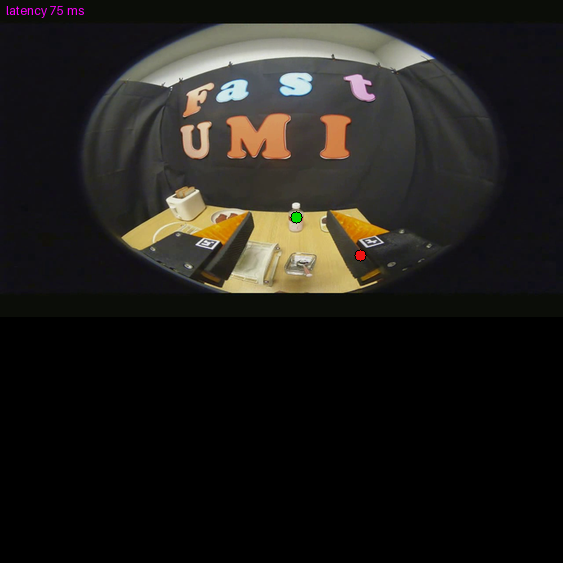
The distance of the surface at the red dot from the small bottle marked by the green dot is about 47.7 cm.
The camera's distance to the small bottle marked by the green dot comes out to 50.8 cm.
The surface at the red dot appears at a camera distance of 6.0 cm.
